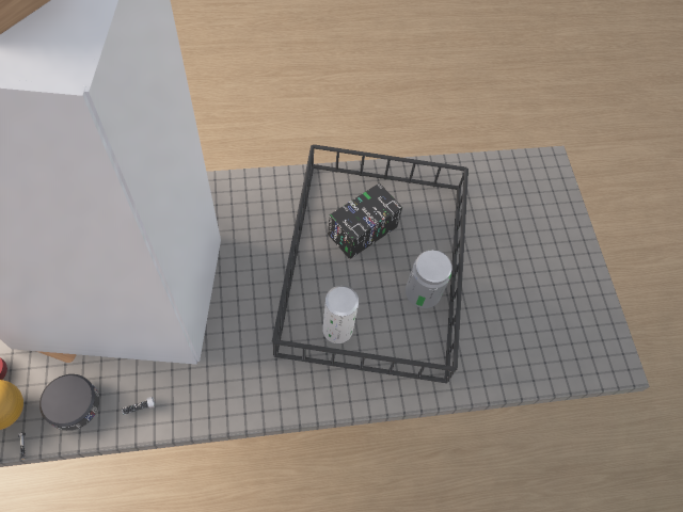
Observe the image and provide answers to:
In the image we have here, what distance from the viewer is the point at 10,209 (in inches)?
26.93

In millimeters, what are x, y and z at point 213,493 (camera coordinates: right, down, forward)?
(-349, 650, 1787)

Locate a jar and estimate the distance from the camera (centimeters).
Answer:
(428,278), 108.4 centimeters

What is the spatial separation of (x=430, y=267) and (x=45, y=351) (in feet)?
2.179

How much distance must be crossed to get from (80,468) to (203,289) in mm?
1011

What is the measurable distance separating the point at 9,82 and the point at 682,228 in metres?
2.290

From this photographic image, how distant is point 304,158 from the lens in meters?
2.328

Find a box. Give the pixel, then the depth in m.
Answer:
[364,220], 1.174 m

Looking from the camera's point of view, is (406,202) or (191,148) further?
(406,202)

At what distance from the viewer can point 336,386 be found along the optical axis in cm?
110.4

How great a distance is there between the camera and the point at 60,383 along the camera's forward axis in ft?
3.423

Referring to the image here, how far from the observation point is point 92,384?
1.056 metres

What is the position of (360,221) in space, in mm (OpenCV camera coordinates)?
(34, -62, 1172)

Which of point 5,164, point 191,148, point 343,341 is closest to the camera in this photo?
point 5,164

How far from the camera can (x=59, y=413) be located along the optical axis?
1.021 m

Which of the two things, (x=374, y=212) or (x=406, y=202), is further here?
(x=406, y=202)

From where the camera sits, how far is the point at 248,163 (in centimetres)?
230.2

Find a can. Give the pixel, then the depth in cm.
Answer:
(69, 402), 103.0 cm

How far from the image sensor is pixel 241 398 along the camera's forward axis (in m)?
1.085

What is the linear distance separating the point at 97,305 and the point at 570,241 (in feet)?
2.846
